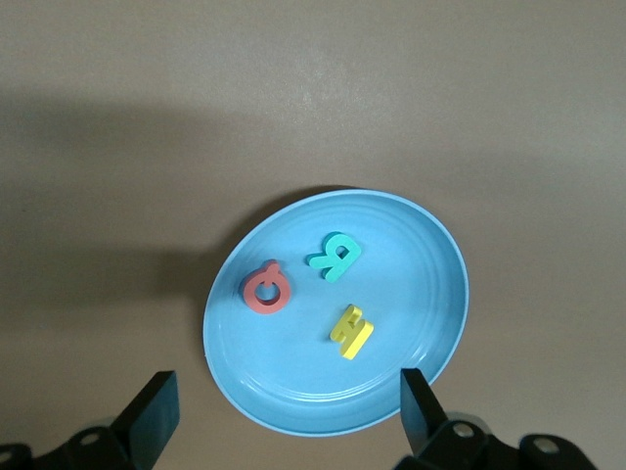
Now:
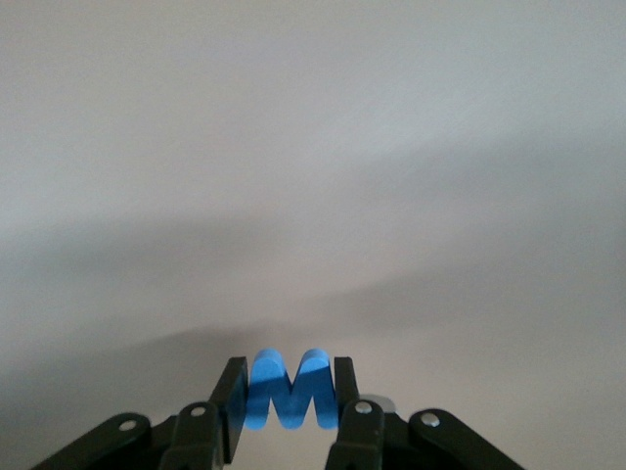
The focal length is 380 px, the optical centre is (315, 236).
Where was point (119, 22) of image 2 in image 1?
out of view
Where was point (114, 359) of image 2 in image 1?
out of view
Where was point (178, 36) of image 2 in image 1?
out of view
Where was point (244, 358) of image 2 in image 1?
on the gripper
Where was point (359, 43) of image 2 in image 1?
out of view
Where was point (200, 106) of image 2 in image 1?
out of view
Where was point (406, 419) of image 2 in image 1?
on the gripper
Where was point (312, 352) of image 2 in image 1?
moved
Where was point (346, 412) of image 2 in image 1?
on the gripper
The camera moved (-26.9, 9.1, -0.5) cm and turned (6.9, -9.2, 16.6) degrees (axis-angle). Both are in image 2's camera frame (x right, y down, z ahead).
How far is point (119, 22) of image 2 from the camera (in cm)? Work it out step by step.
Same point in image 1: out of view, so can't triangulate
Depth by eye ≈ 20.1 cm
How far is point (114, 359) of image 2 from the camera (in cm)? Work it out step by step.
Same point in image 1: out of view, so can't triangulate
Depth by eye ≈ 22.3 cm
